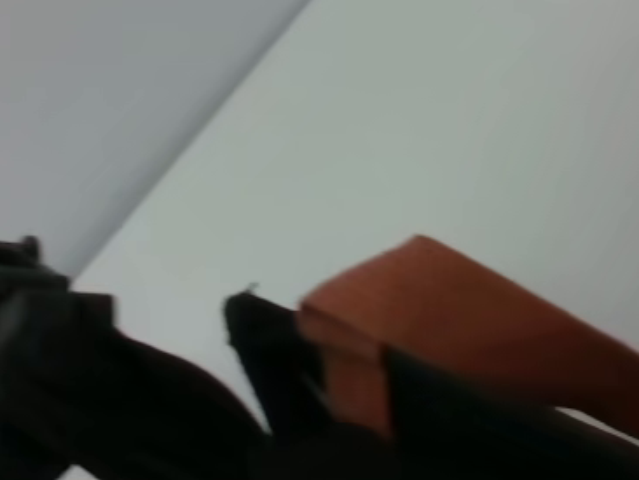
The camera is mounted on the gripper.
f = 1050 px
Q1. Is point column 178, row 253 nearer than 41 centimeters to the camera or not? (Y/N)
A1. N

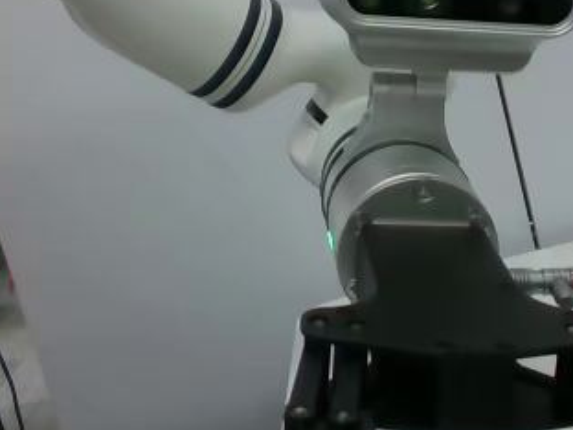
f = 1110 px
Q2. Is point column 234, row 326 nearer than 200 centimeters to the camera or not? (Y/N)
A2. Y

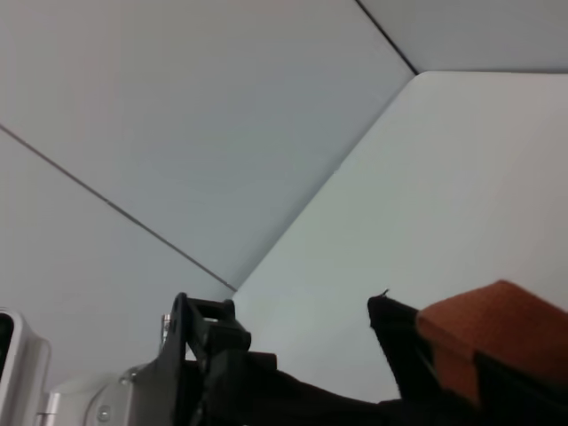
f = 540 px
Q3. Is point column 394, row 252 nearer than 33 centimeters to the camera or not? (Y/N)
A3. N

